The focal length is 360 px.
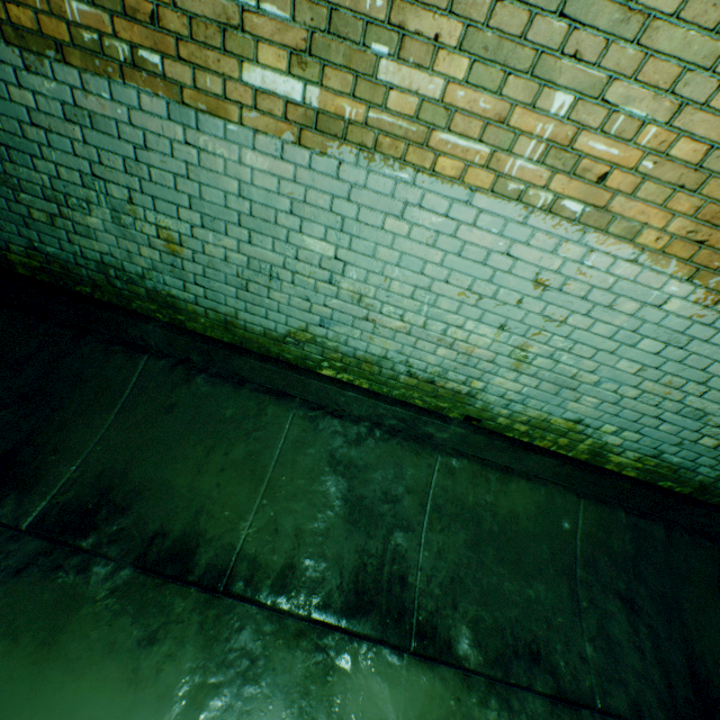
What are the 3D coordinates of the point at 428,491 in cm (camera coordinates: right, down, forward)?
(54, 105, 287)

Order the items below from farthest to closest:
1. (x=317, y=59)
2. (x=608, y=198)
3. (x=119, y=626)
(x=119, y=626) → (x=608, y=198) → (x=317, y=59)

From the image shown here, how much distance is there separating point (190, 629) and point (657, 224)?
3.39m

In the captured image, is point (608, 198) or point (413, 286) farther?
point (413, 286)

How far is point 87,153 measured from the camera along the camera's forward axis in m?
2.13

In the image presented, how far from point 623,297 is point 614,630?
7.95 feet

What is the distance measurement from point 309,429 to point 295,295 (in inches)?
42.7

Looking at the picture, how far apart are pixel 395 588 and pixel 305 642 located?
25.7 inches

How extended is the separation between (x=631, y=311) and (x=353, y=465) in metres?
2.12

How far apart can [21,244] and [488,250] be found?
10.9ft

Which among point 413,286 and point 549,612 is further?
point 549,612

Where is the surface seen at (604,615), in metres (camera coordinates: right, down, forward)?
(1.81, 1.90, 2.67)

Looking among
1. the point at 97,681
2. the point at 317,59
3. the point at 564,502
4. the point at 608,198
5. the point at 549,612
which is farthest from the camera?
the point at 564,502

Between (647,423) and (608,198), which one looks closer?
(608,198)

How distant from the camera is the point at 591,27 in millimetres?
1361

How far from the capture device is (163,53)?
172 cm

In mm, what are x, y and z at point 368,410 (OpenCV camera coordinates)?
(69, 410, 2951)

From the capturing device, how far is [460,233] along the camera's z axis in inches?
78.7

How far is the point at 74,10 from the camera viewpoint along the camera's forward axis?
5.50 ft

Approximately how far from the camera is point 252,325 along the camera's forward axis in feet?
9.03

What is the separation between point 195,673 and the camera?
202 cm

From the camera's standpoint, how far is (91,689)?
1.88 meters

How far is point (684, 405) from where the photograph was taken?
2453 mm
